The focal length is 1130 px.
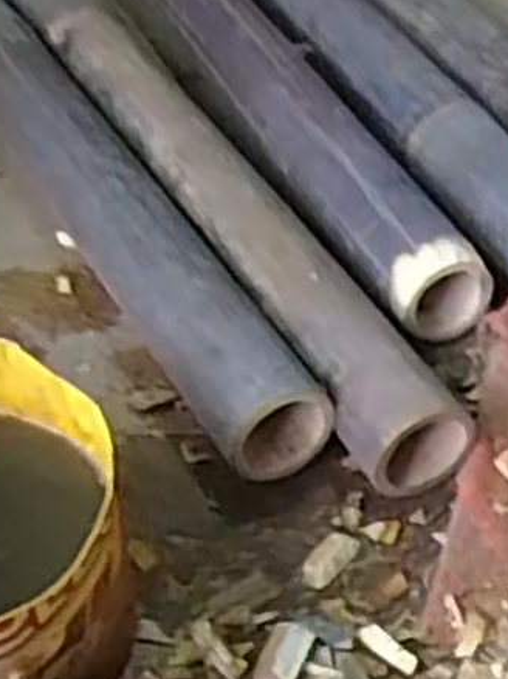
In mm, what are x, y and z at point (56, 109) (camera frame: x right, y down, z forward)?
(-115, -133, 703)

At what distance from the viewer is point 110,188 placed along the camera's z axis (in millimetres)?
639

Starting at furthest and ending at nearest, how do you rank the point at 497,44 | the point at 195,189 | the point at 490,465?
the point at 497,44
the point at 195,189
the point at 490,465

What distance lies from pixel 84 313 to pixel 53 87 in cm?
16.2

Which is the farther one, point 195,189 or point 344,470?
point 195,189

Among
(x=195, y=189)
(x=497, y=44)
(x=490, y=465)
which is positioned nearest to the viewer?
(x=490, y=465)

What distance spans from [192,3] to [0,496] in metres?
0.444

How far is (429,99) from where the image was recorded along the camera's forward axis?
2.314 feet

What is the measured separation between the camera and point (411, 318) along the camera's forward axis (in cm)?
60.5

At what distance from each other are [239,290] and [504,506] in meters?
0.172

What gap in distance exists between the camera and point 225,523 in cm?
53.7

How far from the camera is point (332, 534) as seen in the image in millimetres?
518

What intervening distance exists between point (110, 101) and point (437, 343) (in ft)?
0.868

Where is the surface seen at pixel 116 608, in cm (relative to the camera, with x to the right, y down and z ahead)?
(-5.4, 10.6, 44.3)

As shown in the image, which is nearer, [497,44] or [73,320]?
[73,320]

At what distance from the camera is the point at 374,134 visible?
27.32 inches

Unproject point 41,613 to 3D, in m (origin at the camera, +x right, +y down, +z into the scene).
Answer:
(-0.074, 0.095, 0.394)

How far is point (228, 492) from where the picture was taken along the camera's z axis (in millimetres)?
548

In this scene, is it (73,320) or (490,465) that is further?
(73,320)

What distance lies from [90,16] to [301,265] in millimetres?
303

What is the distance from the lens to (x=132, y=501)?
539 millimetres

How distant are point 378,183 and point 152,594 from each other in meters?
0.268

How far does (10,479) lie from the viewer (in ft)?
1.644
